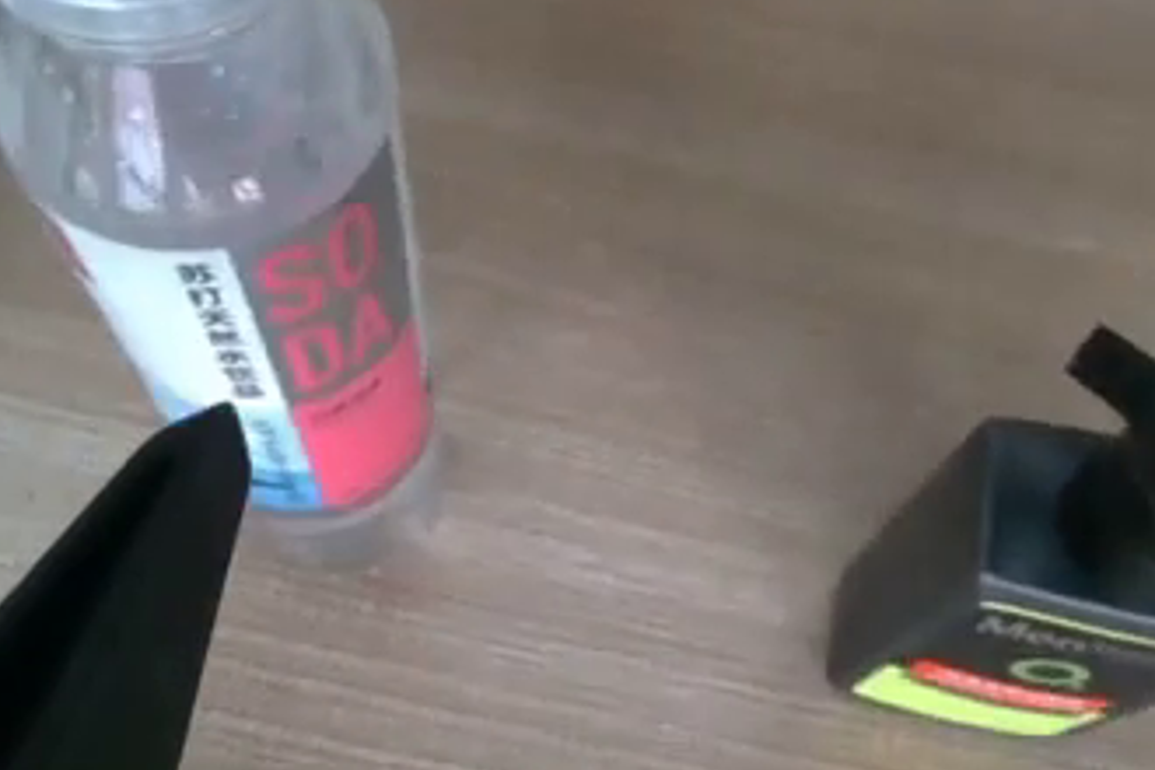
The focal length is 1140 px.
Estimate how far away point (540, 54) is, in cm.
36.9
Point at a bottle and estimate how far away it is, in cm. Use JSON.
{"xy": [187, 54], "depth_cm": 15.8}
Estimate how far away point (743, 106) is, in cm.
37.1
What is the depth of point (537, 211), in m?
0.348
